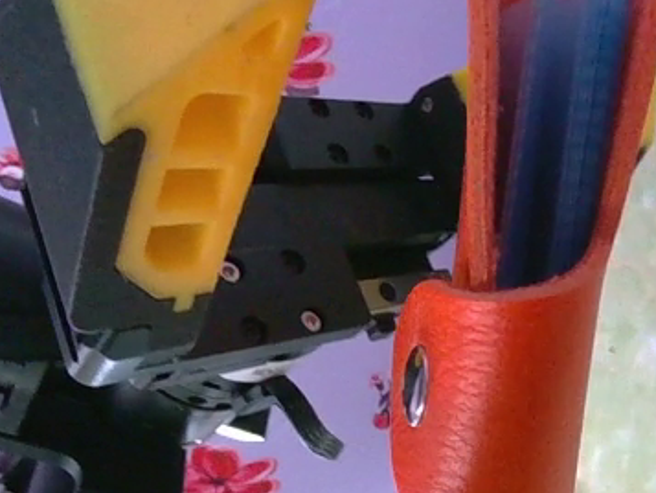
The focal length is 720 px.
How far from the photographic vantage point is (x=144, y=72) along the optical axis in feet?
0.325

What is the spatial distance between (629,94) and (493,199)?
0.70 inches

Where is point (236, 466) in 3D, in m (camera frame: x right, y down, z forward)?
(-0.091, 0.219, 0.709)

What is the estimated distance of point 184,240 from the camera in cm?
12.4

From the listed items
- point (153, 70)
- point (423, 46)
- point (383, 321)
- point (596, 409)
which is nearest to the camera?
point (153, 70)

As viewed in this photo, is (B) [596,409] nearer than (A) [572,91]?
No

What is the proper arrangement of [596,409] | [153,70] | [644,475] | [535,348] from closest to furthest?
[535,348] → [153,70] → [644,475] → [596,409]

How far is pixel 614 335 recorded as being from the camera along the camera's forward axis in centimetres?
42.8

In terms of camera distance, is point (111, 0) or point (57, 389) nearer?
point (111, 0)

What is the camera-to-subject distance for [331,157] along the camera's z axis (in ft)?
0.643

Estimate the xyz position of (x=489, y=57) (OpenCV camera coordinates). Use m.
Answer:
(0.017, -0.020, 0.077)

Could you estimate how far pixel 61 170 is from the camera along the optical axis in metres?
0.113

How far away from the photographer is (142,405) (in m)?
0.244

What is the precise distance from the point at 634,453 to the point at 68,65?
38.3cm

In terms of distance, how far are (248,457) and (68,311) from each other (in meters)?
0.622

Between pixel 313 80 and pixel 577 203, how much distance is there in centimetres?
60.6

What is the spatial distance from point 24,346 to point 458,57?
0.541 meters

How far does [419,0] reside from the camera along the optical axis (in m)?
0.663

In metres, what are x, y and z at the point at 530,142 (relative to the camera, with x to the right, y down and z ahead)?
(0.022, -0.011, 0.078)

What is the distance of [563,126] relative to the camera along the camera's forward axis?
76mm

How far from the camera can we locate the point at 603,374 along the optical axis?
43.5cm

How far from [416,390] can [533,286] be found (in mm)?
19

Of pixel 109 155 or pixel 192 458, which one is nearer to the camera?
pixel 109 155
